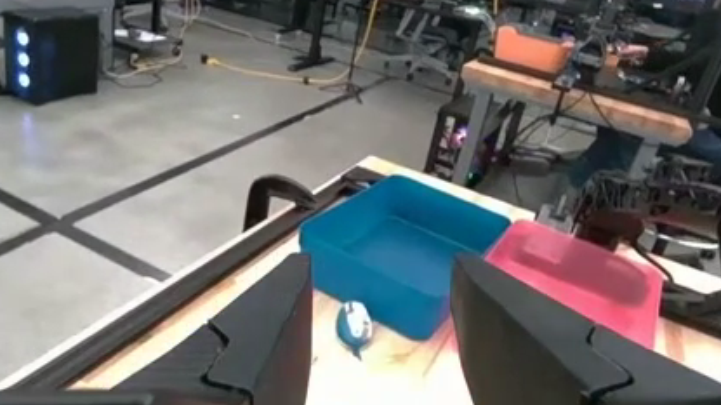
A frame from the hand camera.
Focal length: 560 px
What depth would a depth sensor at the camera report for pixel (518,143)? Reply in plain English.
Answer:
The depth is 3.21m.
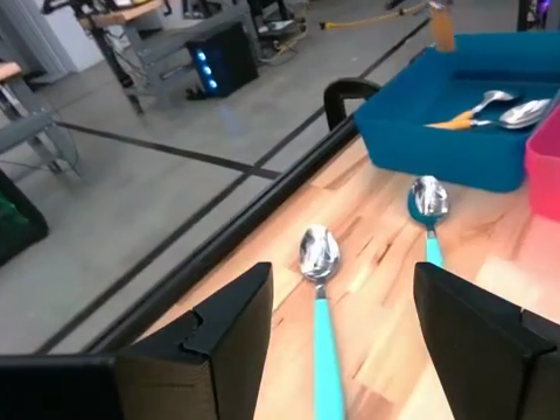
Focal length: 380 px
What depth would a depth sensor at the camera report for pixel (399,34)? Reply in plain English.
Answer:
The depth is 3.26m.
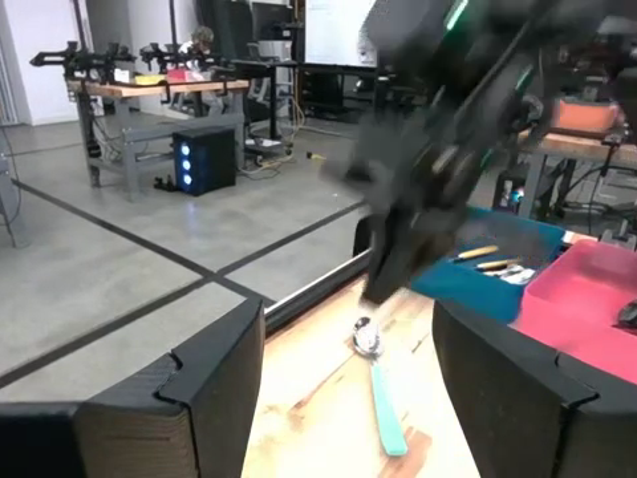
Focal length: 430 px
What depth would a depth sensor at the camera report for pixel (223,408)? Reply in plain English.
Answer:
The depth is 0.07m.
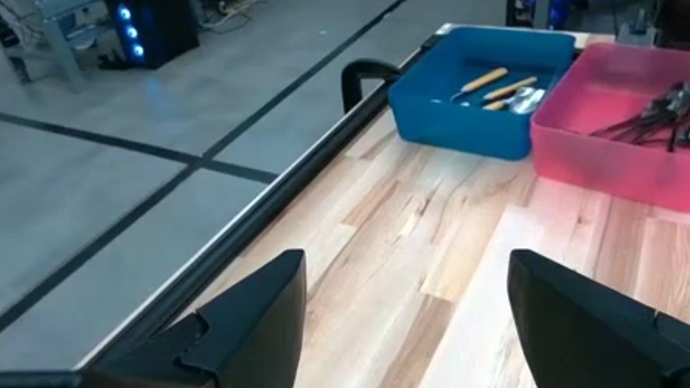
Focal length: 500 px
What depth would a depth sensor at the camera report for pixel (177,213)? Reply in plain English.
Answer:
The depth is 2.00m.
